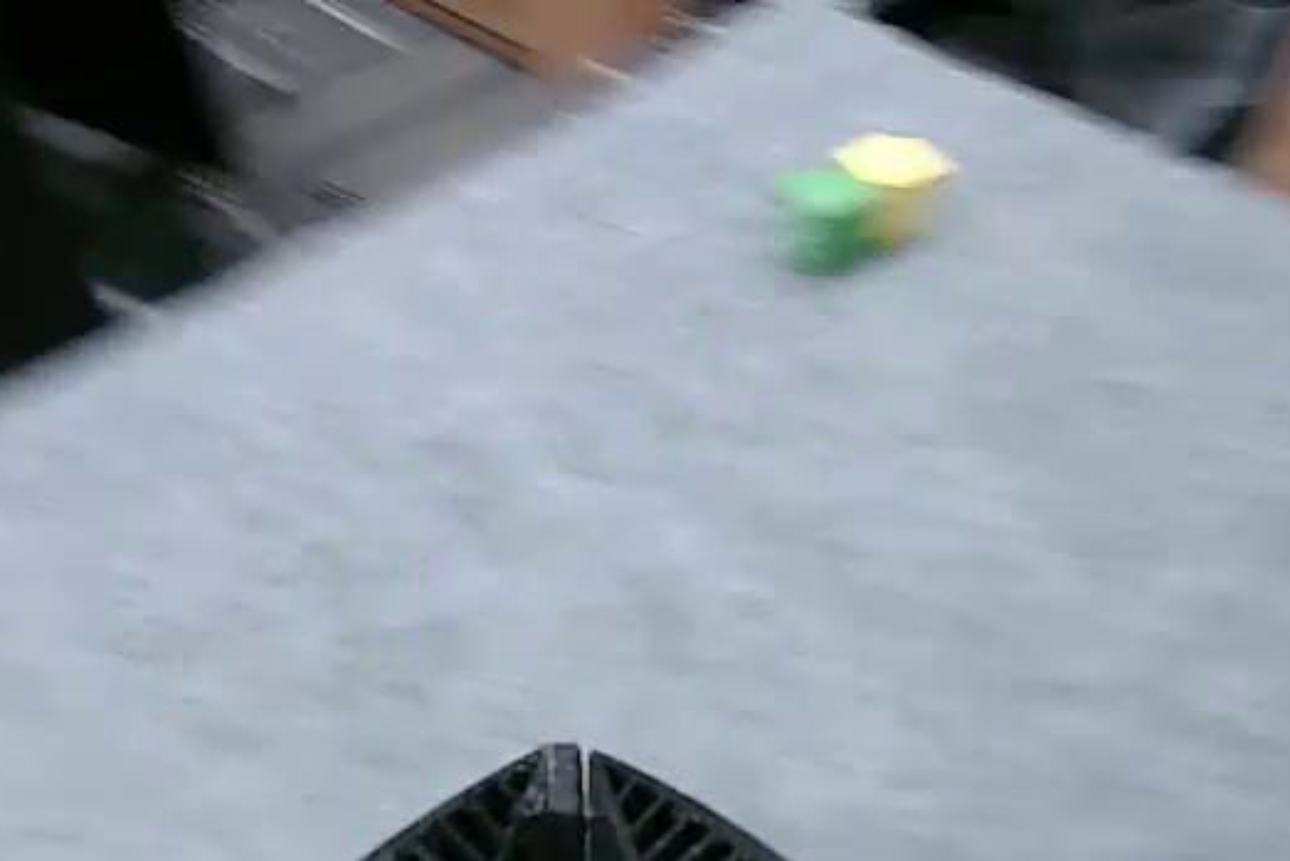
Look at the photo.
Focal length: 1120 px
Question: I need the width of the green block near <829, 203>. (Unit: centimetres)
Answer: About 3.0 centimetres.

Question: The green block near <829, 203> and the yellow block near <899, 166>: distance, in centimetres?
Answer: About 3.1 centimetres.

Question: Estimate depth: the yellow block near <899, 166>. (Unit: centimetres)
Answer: About 40.8 centimetres.

